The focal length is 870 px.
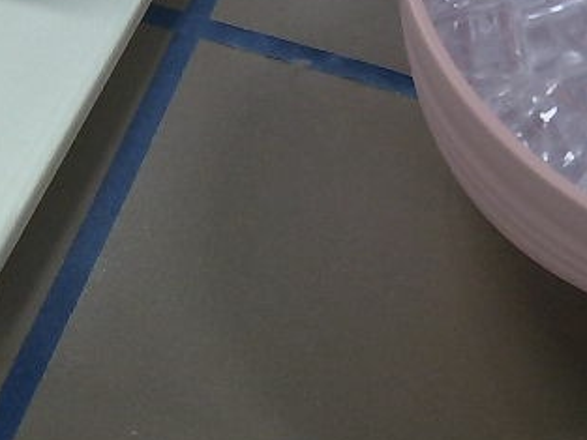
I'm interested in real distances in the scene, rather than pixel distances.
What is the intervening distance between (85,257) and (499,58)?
14.4 cm

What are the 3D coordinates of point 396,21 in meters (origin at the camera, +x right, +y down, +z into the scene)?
(0.040, -0.076, 0.338)

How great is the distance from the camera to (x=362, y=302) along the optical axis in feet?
0.921

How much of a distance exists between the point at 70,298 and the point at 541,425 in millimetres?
152

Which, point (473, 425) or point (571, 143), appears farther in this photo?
point (473, 425)

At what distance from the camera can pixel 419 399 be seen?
0.871 feet

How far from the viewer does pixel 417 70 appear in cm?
23.2

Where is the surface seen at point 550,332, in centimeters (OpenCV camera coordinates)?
(8.3, 3.6, 27.7)

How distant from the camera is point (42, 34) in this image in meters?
0.326

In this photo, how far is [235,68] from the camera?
1.064 feet

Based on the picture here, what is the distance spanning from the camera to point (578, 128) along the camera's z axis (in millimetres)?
223

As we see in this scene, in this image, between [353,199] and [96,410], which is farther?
[353,199]

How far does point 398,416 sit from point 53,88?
0.165m

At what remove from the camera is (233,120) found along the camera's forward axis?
1.028 ft

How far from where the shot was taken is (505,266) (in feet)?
0.945

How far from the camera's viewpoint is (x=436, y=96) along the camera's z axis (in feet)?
0.726

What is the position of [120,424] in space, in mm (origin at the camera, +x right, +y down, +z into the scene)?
(-51, 61, 260)

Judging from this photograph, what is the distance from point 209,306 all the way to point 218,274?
12mm

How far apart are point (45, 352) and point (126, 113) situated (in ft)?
0.299

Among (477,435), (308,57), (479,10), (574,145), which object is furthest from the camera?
(308,57)

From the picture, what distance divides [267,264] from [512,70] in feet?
0.339

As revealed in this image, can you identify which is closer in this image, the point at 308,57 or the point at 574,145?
the point at 574,145

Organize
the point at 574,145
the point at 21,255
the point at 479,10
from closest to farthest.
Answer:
the point at 574,145 < the point at 479,10 < the point at 21,255
